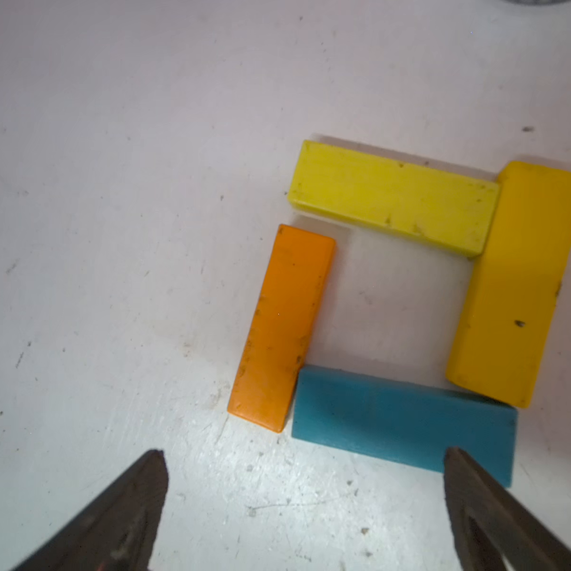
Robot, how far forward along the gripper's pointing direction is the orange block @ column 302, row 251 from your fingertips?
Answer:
3.1 inches
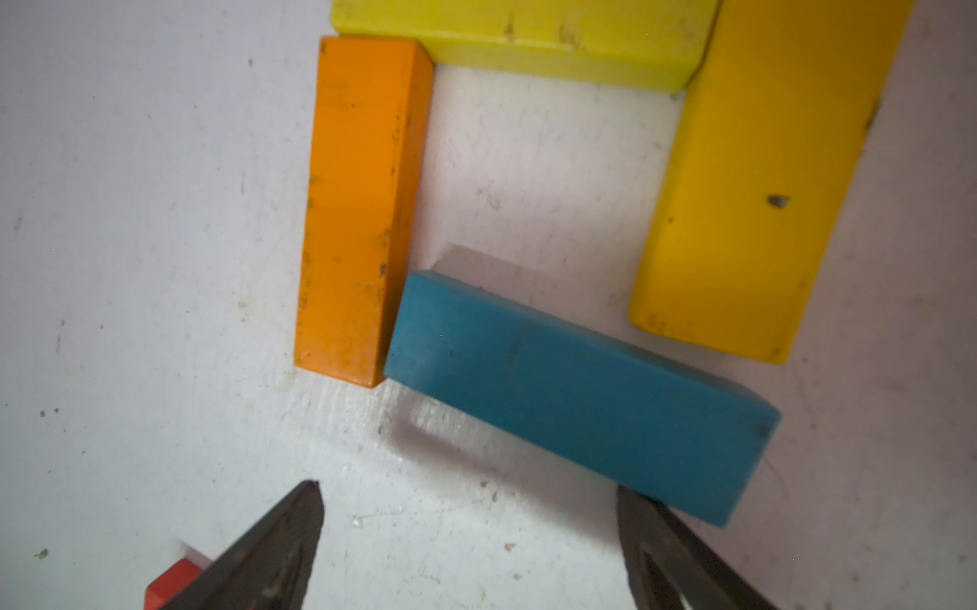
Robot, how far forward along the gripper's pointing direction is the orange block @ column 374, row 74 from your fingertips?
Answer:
1.6 inches
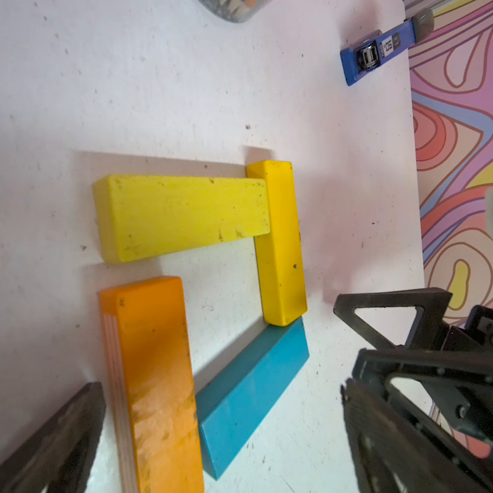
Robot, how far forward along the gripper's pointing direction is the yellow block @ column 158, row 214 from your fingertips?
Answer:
1.3 inches
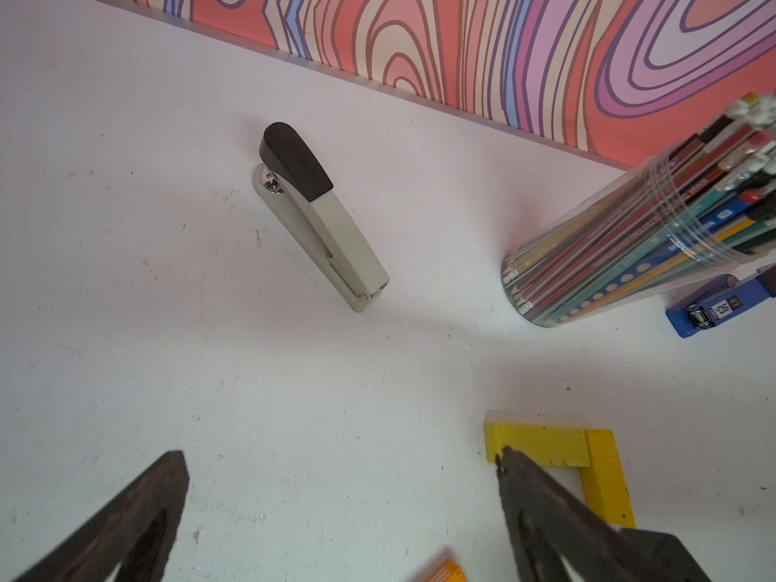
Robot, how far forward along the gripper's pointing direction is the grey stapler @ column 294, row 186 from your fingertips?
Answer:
7.3 inches
